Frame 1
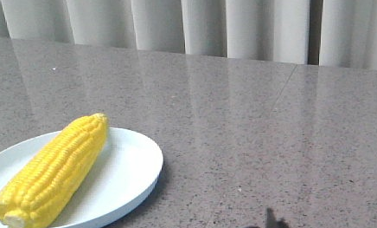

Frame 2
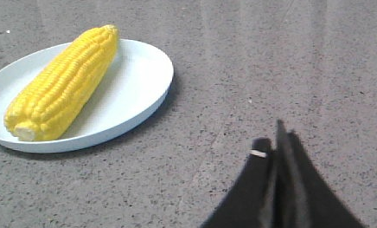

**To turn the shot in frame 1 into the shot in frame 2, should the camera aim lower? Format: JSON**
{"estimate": "yes"}

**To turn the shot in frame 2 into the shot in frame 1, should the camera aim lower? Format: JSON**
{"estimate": "no"}

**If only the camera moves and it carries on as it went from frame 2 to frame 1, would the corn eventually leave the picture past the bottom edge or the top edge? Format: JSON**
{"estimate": "the bottom edge"}

